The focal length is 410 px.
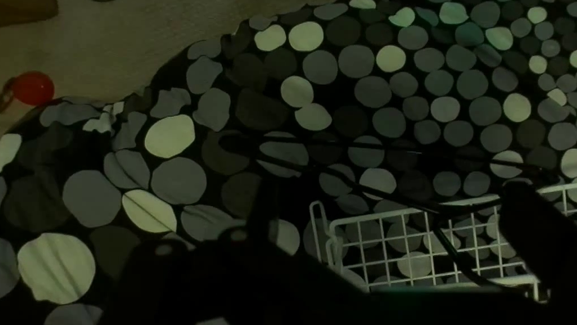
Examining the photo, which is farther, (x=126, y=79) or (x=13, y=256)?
(x=126, y=79)

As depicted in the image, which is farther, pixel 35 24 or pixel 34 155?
pixel 35 24

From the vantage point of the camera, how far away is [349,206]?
64.1 centimetres

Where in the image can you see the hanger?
(437, 210)

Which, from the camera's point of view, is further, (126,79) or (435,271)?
(126,79)

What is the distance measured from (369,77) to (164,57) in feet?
3.168

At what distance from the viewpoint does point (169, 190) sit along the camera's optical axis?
660 mm

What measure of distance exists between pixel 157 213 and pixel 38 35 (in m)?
1.115

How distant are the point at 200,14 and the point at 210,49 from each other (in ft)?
2.267

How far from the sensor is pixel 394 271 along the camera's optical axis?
2.136 feet

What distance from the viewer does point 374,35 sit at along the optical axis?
618 millimetres

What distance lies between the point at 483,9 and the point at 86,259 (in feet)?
2.360

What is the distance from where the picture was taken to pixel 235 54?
69.5 cm

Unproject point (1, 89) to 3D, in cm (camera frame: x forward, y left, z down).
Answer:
(146.1, 97.3, -24.9)

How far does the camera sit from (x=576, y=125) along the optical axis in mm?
595

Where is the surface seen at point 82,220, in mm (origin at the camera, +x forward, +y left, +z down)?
(671, 322, 90)

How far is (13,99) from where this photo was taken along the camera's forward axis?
57.27 inches

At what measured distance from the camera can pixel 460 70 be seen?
60.2 centimetres
